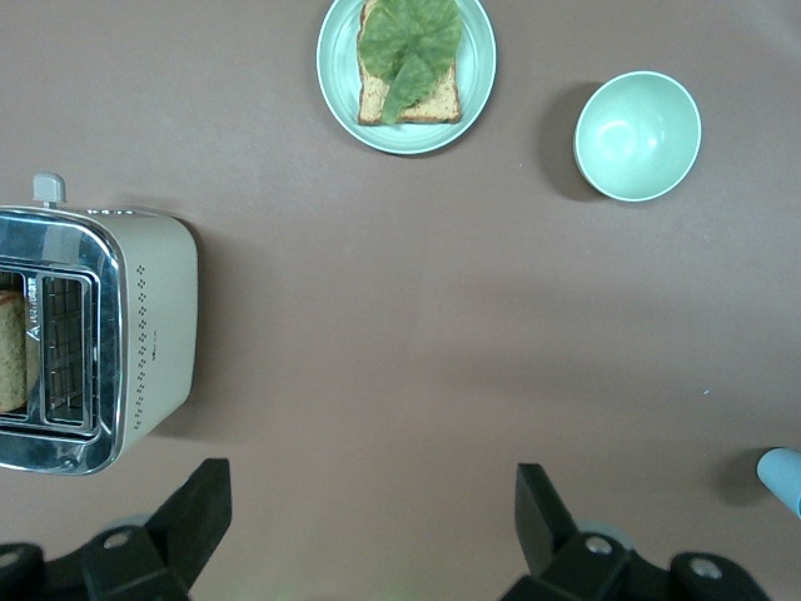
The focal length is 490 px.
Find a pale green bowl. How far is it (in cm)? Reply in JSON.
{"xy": [638, 130], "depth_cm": 55.8}
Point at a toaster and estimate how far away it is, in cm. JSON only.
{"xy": [98, 282], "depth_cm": 42.6}
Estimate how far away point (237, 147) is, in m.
0.574
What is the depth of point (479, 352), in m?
0.619
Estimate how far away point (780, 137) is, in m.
0.570
